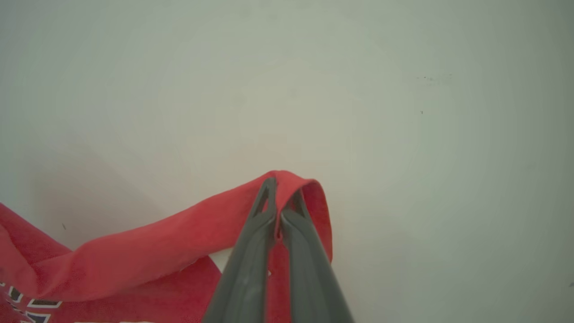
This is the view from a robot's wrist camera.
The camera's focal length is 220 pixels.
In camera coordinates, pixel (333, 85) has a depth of 0.229 meters.
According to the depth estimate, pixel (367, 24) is 0.210 meters from the camera.
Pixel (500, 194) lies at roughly 0.206 meters from the camera.
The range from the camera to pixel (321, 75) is 0.230 meters.
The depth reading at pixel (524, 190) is 0.199 meters.
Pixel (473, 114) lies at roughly 0.200 meters from the camera.
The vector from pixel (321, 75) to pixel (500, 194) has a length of 0.212 meters.
